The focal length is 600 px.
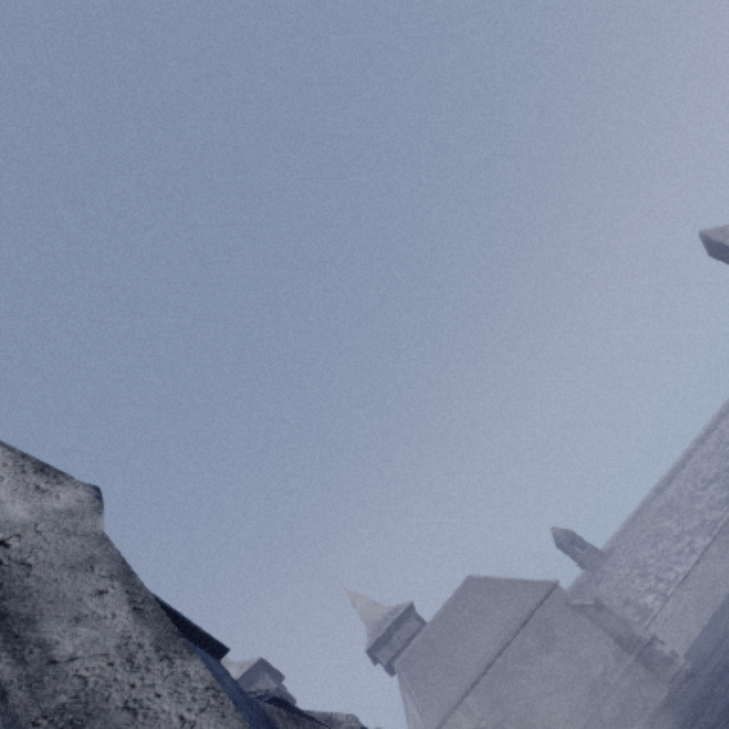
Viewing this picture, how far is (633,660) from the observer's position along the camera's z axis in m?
27.4

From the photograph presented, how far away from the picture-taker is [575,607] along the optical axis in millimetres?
29510

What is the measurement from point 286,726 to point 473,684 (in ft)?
81.7

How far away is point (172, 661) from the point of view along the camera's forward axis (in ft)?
6.26

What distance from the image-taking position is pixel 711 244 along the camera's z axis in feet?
110

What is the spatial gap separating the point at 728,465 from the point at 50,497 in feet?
180

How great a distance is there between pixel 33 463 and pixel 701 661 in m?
33.7

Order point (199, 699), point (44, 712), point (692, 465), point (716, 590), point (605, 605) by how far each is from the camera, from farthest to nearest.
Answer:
point (692, 465) → point (716, 590) → point (605, 605) → point (199, 699) → point (44, 712)

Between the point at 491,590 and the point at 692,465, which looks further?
the point at 692,465

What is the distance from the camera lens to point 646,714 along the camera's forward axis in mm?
26078

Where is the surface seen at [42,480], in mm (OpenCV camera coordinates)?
(-1208, 464, 2422)

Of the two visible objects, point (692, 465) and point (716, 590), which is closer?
point (716, 590)

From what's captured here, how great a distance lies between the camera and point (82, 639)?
1870 millimetres

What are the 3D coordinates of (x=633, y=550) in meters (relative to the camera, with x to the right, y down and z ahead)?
(21.83, 15.15, 45.27)

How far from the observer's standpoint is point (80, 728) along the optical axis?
1.62 m

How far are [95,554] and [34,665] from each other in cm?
50

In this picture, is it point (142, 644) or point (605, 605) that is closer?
point (142, 644)

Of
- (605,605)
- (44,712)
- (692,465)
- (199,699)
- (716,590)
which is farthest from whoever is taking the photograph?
(692,465)

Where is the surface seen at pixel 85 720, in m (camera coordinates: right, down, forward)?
(-0.74, 0.98, 1.64)

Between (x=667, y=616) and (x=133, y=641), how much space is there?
45437mm

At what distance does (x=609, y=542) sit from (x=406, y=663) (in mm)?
23933

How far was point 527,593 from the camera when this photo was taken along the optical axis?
102 ft

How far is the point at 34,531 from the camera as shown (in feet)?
7.22
